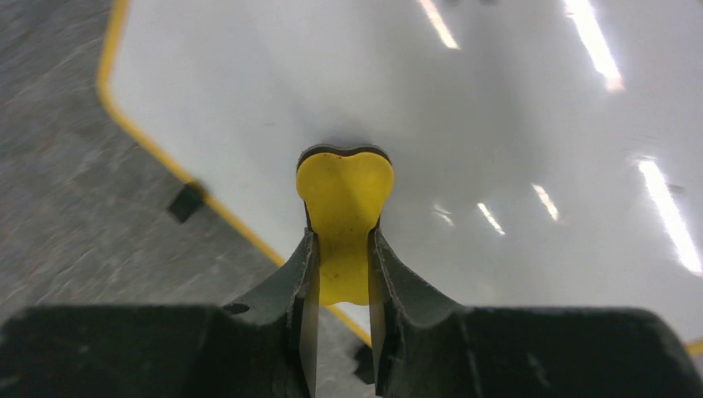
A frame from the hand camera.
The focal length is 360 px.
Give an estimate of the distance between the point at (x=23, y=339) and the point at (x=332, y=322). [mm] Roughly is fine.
222 millimetres
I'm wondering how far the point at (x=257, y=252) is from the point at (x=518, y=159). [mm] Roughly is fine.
170 millimetres
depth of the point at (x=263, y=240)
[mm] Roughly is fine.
211 millimetres
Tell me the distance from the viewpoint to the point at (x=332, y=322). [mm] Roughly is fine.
242 millimetres
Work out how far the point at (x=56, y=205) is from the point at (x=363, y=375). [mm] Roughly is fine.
227 millimetres
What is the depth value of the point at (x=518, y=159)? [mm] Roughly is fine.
135 millimetres
